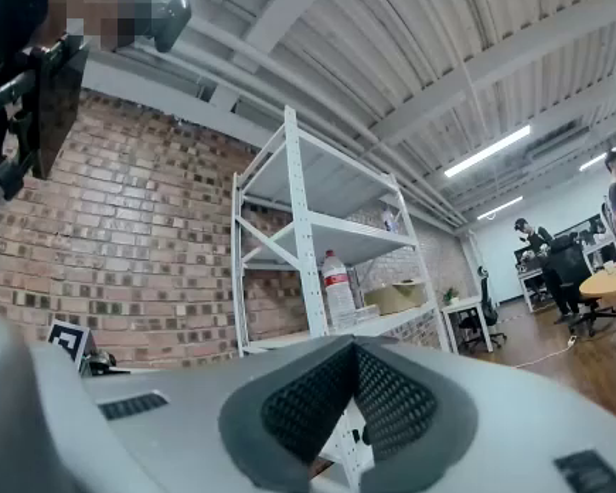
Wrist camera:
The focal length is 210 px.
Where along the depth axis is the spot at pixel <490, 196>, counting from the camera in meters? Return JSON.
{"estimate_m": 3.54}
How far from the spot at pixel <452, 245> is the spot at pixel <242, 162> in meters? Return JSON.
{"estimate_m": 5.01}
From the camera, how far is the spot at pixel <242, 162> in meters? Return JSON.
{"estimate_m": 1.46}
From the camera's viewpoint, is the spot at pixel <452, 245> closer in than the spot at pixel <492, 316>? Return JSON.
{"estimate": false}
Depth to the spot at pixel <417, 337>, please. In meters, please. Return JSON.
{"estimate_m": 2.02}
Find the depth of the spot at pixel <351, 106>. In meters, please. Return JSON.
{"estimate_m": 1.92}
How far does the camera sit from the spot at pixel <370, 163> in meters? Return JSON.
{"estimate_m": 2.25}
